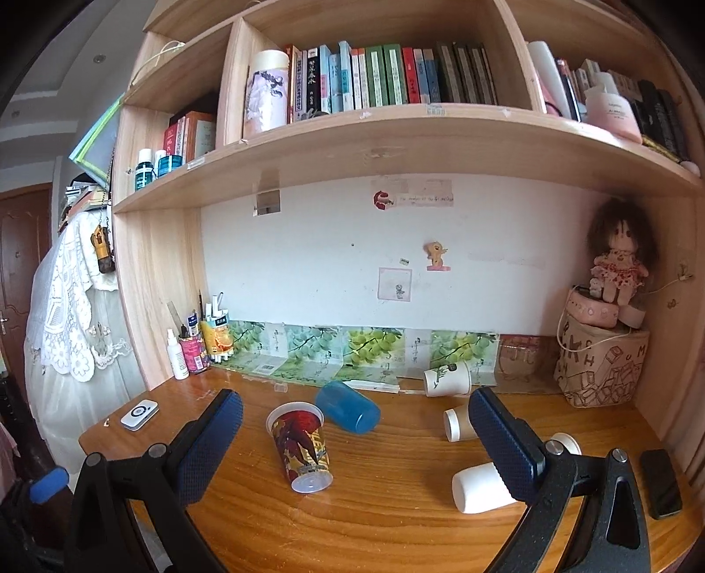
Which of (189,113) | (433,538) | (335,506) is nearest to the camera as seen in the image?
(433,538)

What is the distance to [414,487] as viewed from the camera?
0.303 meters

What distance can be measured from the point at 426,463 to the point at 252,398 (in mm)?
373

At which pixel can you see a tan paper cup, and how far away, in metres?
(458,424), 0.362 metres

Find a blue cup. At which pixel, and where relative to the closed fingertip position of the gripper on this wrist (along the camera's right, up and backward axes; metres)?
(347, 407), offset (-0.015, -0.118, -0.289)

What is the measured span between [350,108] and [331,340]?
0.505 meters

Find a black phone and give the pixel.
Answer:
(661, 482)

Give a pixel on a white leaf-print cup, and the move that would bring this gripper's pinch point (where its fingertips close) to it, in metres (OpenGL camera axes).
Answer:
(447, 378), offset (0.171, -0.092, -0.354)

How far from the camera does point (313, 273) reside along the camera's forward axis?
24.52 inches

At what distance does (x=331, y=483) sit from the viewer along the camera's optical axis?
1.047 ft

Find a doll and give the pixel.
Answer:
[619, 270]

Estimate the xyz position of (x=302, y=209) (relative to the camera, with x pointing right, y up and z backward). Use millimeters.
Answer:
(-124, 234, -586)

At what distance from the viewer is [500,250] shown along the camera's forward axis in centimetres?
49.1

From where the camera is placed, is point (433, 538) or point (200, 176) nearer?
point (433, 538)

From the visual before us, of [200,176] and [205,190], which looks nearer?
[200,176]

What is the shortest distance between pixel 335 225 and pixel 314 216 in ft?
0.175

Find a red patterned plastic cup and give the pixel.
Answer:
(302, 443)

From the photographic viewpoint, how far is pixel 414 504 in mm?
276

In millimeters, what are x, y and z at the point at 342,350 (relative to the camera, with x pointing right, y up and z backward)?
(-34, -96, -656)

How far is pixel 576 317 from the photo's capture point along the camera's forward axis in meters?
0.406

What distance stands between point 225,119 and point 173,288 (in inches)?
19.48

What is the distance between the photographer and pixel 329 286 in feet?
2.035

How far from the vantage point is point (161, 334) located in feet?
1.857
